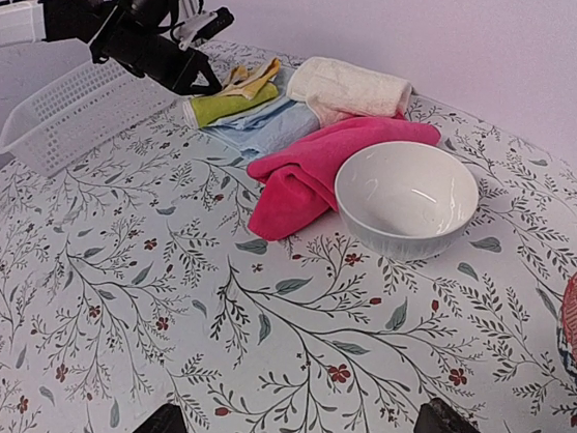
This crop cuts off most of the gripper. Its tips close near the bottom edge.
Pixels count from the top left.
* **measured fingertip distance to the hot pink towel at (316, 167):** 23.4 cm.
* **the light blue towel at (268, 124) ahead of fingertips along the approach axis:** 36.4 cm.
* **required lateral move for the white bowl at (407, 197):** Right.
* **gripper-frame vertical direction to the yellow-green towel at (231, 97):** Up.
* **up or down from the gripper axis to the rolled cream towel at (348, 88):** Up.
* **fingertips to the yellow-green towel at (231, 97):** 44.8 cm.
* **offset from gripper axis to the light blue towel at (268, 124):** Left 3.3 cm and up 4.0 cm.
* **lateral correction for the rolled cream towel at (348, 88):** Right.
